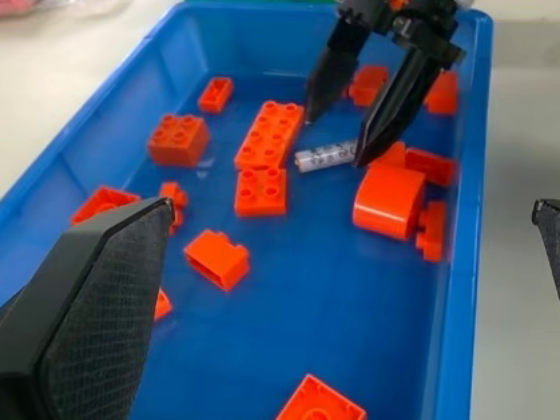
Input: Direction check: does moving the orange brick seen at (179,139) to the silver-grey battery mean going left or right in the image?
Output: right
Input: For grasp planning: is the width of the orange brick seen at (179,139) more than 2 centimeters? Return a boolean.
Output: true
